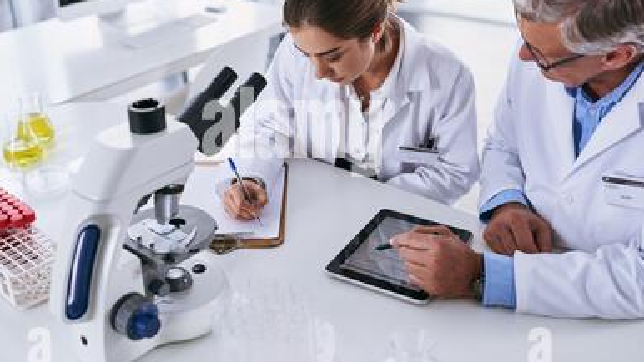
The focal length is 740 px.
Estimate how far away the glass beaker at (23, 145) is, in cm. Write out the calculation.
Endpoints: (23, 114), (23, 169)
Real size ≈ 12.5 cm
Size in pixels = 169 - 114 = 55 px
Depth = focal length × real size / size in pixels = 740 × 12.5 / 55 = 168.2 cm
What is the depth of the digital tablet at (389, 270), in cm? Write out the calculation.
Endpoints: (325, 270), (472, 235)
Real size ≈ 26.2 cm
Size in pixels = √((472 - 325)² + (270 - 235)²) = 151 px
Depth = focal length × real size / size in pixels = 740 × 26.2 / 151 = 128.4 cm
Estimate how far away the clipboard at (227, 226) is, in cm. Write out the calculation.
Endpoints: (184, 199), (287, 199)
Real size ≈ 19.0 cm
Size in pixels = 287 - 184 = 103 px
Depth = focal length × real size / size in pixels = 740 × 19.0 / 103 = 136.5 cm
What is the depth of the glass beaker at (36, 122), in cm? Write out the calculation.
Endpoints: (26, 94), (50, 151)
Real size ≈ 14.7 cm
Size in pixels = √((50 - 26)² + (151 - 94)²) = 62 px
Depth = focal length × real size / size in pixels = 740 × 14.7 / 62 = 175.5 cm
